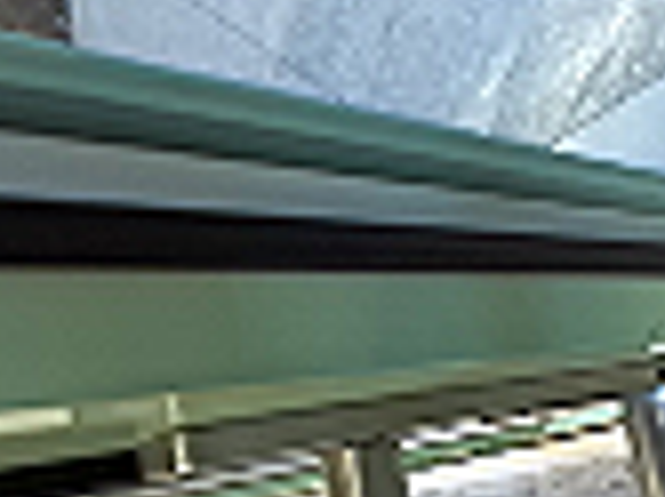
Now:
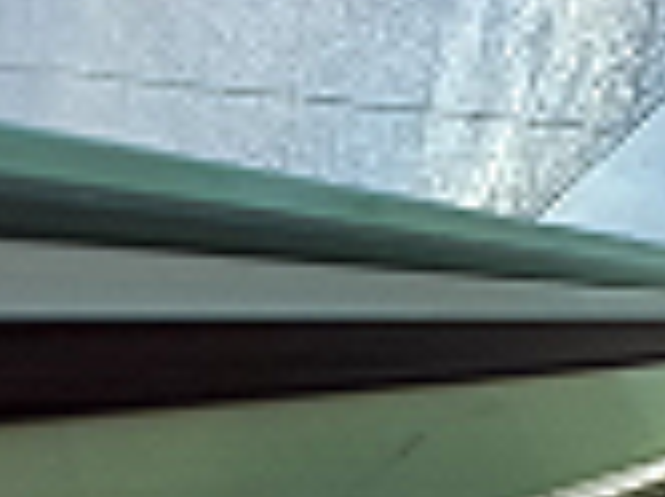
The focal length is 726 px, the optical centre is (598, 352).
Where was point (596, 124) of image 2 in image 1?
out of view
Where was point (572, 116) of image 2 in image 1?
out of view
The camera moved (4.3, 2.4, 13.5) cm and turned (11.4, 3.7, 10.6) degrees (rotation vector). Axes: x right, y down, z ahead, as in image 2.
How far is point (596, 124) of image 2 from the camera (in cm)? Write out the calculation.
Same point in image 1: out of view, so can't triangulate
Estimated depth ≈ 111.6 cm
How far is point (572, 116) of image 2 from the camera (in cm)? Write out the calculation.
Same point in image 1: out of view, so can't triangulate
Estimated depth ≈ 112.9 cm
